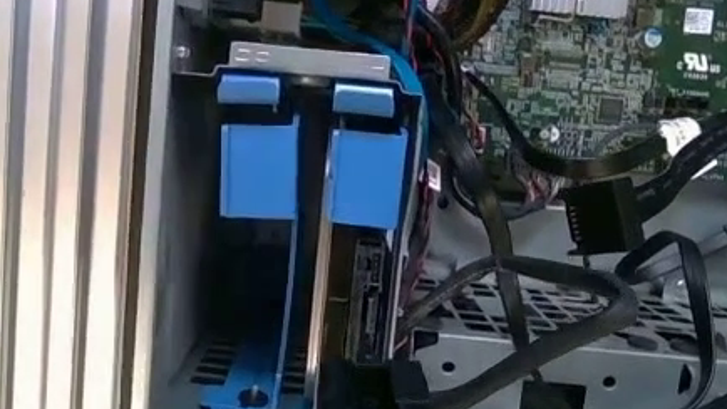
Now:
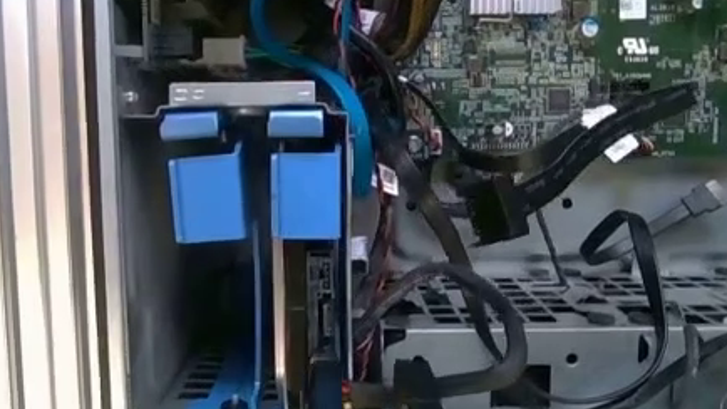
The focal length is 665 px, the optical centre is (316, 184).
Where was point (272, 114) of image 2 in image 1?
[338, 87]
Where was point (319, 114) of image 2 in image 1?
[389, 93]
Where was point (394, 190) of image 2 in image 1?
[437, 186]
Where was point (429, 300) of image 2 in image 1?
[458, 305]
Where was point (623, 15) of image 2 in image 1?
[688, 29]
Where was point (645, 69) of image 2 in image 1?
[704, 87]
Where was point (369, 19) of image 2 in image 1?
[432, 2]
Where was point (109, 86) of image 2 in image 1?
[168, 36]
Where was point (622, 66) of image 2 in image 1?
[680, 81]
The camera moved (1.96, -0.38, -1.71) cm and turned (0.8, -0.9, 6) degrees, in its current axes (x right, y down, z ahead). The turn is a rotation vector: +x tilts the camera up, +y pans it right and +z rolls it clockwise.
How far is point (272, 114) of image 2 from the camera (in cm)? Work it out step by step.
In image 1: (338, 87)
Lens distortion: small
With the camera's turn undone = (338, 87) rotated by (-0.8, 0.9, -6) degrees = (339, 94)
Shift in x = 339 − 272 = 67 px
Pixels from centre = 339 − 316 = 23 px
Depth = (focal length × move right − pixels from centre × move ahead) / shift = (665 × 1.96 − 23 × (-1.71)) / 67 = (1303.4 − (-39.33)) / 67 = 1342.73 / 67 = 20.0 cm
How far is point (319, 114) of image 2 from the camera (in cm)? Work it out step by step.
In image 1: (389, 93)
Lens distortion: small
With the camera's turn undone = (389, 93) rotated by (-0.8, 0.9, -6) degrees = (390, 95)
Shift in x = 390 − 319 = 71 px
Pixels from centre = 390 − 316 = 74 px
Depth = (focal length × move right − pixels from centre × move ahead) / shift = (665 × 1.96 − 74 × (-1.71)) / 71 = (1303.4 − (-126.54)) / 71 = 1429.94 / 71 = 20.1 cm
